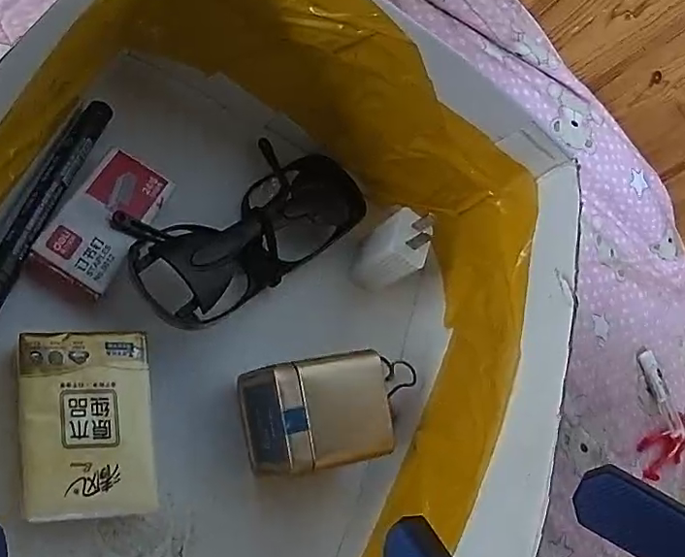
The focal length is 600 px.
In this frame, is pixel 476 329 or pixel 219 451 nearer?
pixel 219 451

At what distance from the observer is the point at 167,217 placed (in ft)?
0.93

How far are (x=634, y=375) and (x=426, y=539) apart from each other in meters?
0.45

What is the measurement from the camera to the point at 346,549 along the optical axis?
0.903ft

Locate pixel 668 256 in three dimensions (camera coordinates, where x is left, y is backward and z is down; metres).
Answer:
(-0.350, -0.568, -0.034)

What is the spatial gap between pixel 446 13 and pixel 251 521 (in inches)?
16.76

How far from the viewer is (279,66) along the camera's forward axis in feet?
0.97

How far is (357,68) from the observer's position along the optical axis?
0.938ft

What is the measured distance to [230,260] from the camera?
26.0cm

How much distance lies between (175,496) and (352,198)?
0.597 feet

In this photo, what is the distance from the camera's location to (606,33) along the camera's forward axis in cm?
46.9

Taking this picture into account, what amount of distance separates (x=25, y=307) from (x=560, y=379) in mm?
224

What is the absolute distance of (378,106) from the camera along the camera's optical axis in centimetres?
30.3

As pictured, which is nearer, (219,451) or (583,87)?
(219,451)

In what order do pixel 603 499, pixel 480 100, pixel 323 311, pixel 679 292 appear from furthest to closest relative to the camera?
1. pixel 679 292
2. pixel 323 311
3. pixel 480 100
4. pixel 603 499

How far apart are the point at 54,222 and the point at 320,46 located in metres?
0.15

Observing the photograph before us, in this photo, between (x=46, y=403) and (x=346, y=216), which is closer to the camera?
(x=46, y=403)

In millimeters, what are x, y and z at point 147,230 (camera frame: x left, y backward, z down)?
(86, -257, -23)

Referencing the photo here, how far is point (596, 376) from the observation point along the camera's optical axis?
0.44 meters

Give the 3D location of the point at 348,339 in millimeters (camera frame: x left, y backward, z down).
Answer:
(-4, -318, 32)

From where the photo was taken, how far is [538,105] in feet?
1.57

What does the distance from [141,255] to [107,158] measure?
55 mm

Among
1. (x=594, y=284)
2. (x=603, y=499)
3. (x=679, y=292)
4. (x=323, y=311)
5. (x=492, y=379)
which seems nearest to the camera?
(x=603, y=499)
